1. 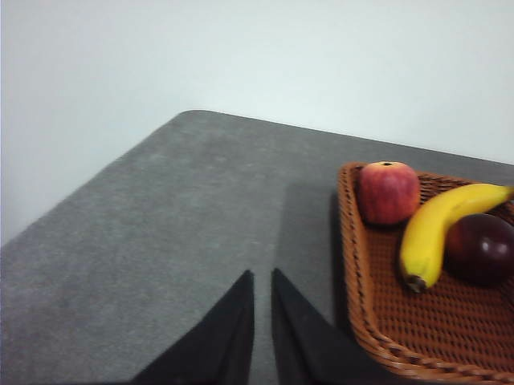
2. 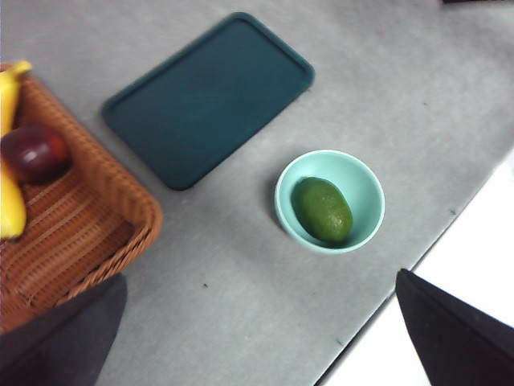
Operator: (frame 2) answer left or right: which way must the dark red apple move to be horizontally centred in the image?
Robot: right
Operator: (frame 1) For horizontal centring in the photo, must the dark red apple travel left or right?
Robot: left
